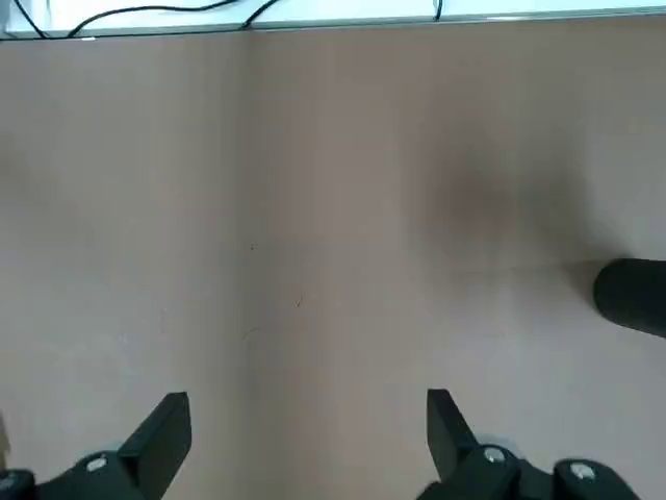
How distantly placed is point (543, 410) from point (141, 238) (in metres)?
0.622

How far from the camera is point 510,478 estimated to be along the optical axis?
88 mm

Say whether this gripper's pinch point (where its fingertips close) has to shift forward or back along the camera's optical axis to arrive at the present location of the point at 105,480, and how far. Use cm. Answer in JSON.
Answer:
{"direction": "back", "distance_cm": 6.4}

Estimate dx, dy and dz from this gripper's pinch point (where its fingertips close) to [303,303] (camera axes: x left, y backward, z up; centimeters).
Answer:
(3.5, -41.1, -1.8)

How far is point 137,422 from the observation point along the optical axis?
0.570 metres

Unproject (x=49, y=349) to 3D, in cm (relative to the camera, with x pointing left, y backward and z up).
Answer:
(40.4, -56.7, -13.9)

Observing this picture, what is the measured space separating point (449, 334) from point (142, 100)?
0.542m

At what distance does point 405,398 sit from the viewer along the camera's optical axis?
57.1 cm

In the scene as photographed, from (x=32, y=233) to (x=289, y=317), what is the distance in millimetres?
381

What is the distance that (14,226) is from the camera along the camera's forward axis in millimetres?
563

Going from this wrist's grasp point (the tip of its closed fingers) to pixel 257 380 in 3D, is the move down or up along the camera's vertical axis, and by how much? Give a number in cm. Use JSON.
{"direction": "down", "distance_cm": 12.8}

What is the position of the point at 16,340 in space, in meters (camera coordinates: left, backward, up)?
(0.451, -0.566, -0.125)

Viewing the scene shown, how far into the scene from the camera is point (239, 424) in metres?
0.570

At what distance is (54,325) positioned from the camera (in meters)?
0.566

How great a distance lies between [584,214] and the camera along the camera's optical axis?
1.849 feet

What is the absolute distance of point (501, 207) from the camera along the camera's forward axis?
1.848ft

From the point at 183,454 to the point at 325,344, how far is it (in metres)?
0.440

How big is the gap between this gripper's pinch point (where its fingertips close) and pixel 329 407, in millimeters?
447

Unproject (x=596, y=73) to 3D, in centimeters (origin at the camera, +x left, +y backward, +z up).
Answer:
(-36.7, -55.8, 24.9)

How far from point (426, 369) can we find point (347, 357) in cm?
11.3

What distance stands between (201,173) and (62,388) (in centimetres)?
36.3

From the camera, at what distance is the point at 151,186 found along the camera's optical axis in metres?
0.562
